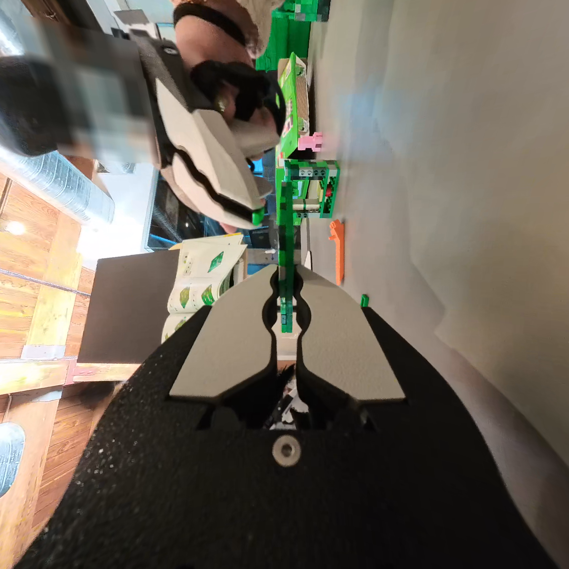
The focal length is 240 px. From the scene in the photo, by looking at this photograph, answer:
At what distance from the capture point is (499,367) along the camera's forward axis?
0.08 metres

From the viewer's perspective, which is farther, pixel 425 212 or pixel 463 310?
pixel 425 212

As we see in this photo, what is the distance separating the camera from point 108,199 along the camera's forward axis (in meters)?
2.83

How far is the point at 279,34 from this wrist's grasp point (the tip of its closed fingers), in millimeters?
673

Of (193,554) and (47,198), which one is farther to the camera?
(47,198)

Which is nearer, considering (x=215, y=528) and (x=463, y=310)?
(x=215, y=528)

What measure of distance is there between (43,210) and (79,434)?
2.90m

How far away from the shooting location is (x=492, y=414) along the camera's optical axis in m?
0.08

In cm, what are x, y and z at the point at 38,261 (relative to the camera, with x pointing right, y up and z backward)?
(-274.1, 25.3, -266.5)

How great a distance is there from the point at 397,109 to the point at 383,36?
0.227 feet

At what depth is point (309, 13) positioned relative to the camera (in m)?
0.34

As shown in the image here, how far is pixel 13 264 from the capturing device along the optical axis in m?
2.42

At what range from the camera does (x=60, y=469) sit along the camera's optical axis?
2921 mm

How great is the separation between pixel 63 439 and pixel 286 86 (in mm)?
4365

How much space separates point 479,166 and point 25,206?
3.81 metres

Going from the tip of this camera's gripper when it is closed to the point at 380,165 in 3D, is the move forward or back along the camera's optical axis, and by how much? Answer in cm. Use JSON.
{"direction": "forward", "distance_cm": 2.8}

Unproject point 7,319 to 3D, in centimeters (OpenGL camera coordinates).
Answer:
(-273.9, -34.7, -235.9)

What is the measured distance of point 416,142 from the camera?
0.13 meters

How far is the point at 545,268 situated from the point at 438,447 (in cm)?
5.7

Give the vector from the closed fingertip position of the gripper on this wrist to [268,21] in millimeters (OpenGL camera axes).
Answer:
(-14, 210, -56)

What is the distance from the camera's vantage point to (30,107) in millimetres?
138

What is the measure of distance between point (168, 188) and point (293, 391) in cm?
516.7

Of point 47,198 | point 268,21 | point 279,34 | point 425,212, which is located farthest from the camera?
point 47,198

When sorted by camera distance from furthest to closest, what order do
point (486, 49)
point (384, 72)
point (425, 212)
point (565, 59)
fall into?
point (384, 72), point (425, 212), point (486, 49), point (565, 59)

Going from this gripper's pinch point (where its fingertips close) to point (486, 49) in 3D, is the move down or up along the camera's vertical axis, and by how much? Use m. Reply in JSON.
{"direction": "up", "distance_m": 0.074}

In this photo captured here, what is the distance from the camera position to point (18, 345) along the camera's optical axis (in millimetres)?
2463

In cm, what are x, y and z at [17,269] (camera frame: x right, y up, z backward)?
(-274.7, 15.1, -245.5)
